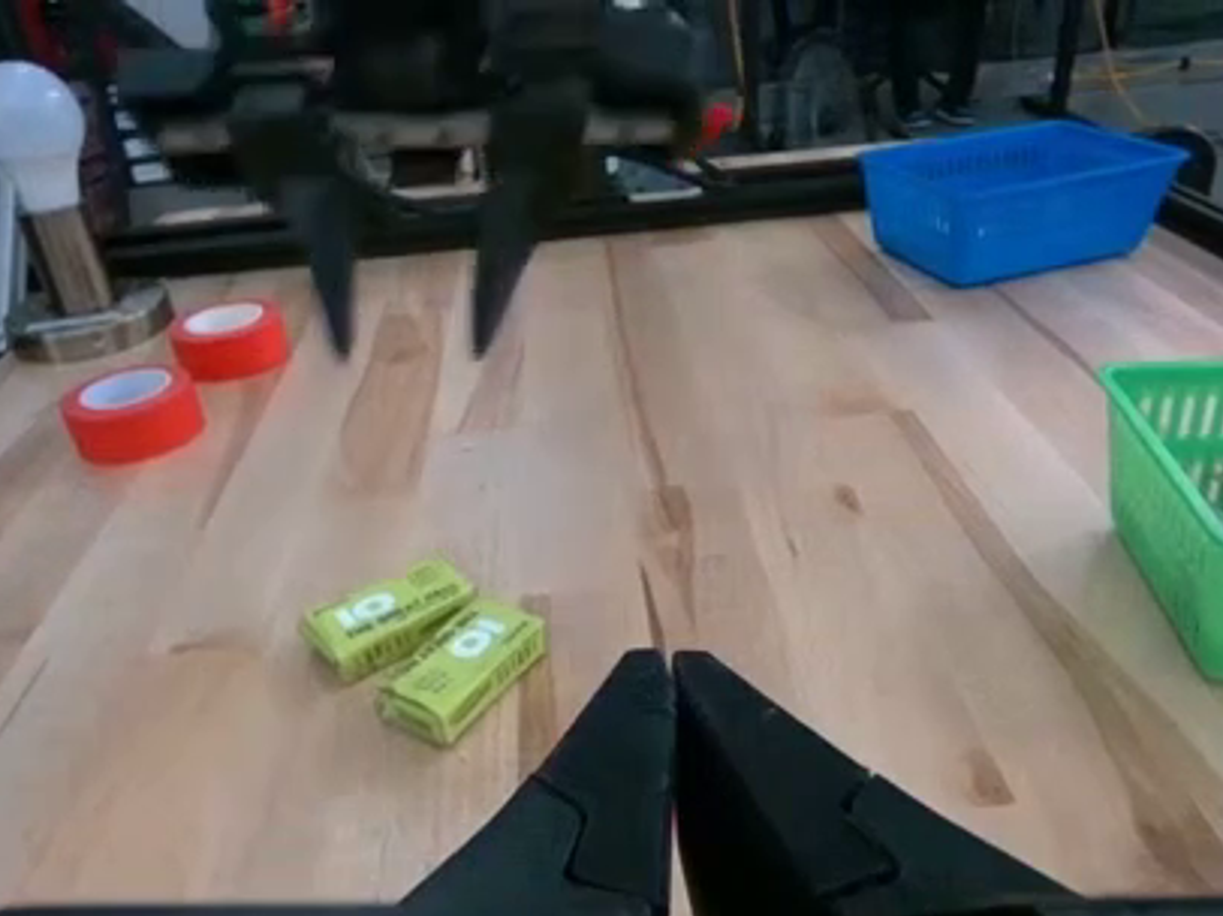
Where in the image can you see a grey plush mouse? I can't spot any grey plush mouse.
Find any boxes and give the pixel. (426, 652)
